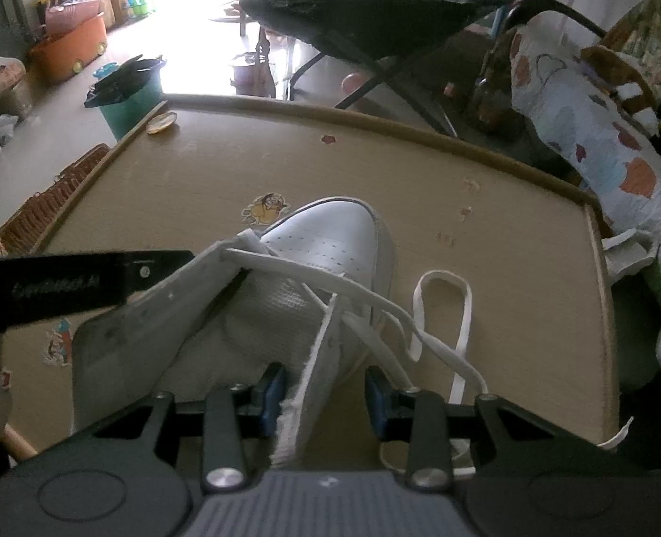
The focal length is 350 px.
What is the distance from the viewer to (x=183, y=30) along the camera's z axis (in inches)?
67.65

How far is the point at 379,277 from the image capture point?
0.182m

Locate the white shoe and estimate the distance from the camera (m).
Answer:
(327, 245), 0.178 m

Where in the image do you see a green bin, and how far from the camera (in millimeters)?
[133,104], 826 millimeters

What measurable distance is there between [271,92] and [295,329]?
1088 mm

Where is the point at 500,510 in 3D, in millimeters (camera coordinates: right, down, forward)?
(29, 40, 43)

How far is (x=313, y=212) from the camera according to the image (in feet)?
0.638

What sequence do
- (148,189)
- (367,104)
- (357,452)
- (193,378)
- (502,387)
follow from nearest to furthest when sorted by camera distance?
(193,378) → (357,452) → (502,387) → (148,189) → (367,104)

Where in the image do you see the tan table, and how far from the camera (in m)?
[237,164], 0.285 m

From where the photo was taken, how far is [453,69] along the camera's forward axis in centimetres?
119.9

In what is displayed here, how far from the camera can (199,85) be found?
4.182 feet

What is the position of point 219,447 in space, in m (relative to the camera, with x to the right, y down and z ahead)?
(-0.023, 0.037, 0.064)

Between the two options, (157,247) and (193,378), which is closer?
(193,378)

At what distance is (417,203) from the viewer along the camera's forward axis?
26.8cm

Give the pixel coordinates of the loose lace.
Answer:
(444, 282)

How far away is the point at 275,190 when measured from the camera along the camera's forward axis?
0.880ft

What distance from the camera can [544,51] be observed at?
76.6 centimetres

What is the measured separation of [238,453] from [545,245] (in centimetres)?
28.4

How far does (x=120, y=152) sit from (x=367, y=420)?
0.333 m

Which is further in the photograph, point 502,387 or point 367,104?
point 367,104

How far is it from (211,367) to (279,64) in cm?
160.3
